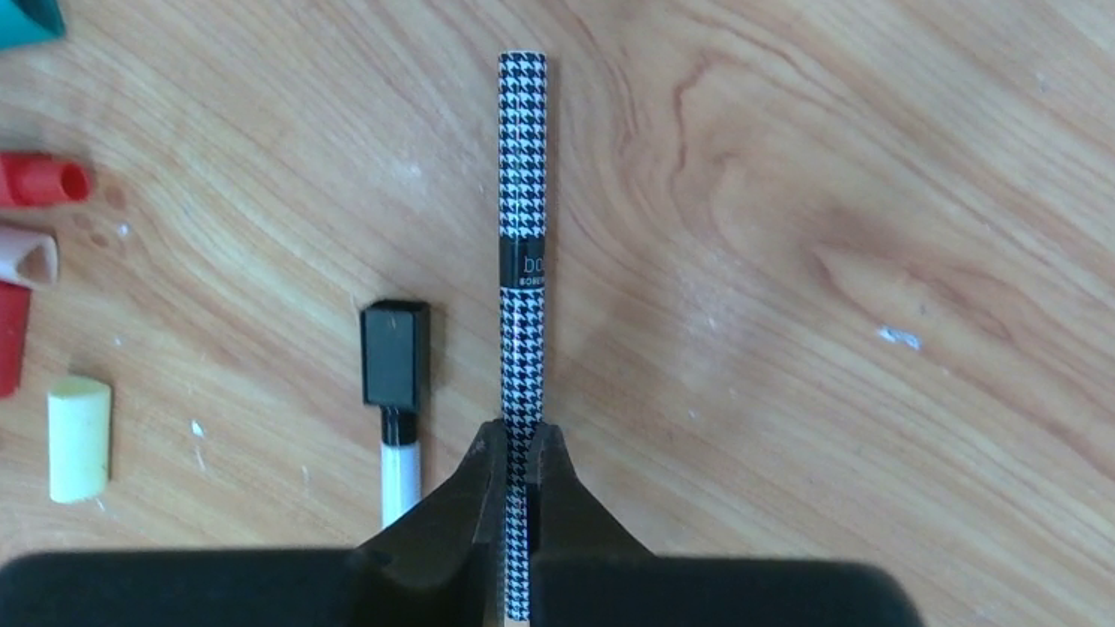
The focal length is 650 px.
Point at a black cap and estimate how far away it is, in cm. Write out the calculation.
Location: (391, 320)
Endpoints: (394, 300), (394, 407)
Apparent size = 407 - 300 = 107 px
Real size ~ 2.4 cm
Distance from the camera = focal length * real size / apparent size = 650 * 2.4 / 107 = 14.6 cm
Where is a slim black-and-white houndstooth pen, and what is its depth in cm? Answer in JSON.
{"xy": [523, 66], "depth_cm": 12.3}
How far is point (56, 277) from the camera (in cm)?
15.3
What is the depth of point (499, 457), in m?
0.120
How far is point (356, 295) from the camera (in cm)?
14.8
